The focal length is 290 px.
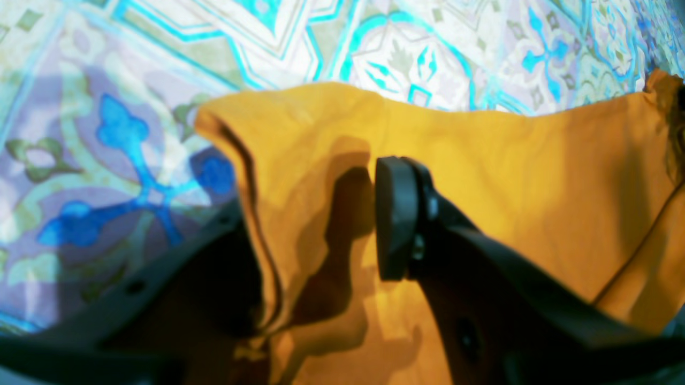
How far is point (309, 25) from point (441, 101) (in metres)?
0.088

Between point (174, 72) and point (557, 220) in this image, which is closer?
point (174, 72)

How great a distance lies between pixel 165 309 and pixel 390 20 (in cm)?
17.7

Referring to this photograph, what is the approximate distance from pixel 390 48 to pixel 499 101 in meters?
0.091

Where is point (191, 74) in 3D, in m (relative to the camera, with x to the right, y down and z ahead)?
(-0.064, -0.049, 0.118)

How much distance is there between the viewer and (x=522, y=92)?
0.214 meters

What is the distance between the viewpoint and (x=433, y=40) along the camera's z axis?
0.180 metres

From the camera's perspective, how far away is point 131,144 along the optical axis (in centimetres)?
10.6

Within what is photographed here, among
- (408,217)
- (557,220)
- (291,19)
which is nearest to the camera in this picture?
(408,217)

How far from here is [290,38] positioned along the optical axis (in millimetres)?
139

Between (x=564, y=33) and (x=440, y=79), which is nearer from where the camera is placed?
(x=440, y=79)

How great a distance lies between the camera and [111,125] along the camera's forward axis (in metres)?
0.104

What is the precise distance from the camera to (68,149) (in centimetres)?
9.7

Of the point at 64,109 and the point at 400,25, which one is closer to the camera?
the point at 64,109

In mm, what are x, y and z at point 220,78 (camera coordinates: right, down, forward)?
(-54, -49, 123)

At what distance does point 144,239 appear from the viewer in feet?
0.347

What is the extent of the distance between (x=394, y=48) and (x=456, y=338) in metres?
0.152

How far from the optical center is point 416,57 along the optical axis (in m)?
0.174

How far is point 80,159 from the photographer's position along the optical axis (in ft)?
0.324

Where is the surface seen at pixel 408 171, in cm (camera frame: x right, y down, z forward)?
(1.9, -0.8, 9.4)

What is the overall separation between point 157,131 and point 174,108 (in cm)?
1.1

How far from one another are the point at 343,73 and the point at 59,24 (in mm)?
112

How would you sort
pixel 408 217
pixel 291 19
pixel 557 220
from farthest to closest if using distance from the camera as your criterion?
pixel 557 220
pixel 291 19
pixel 408 217
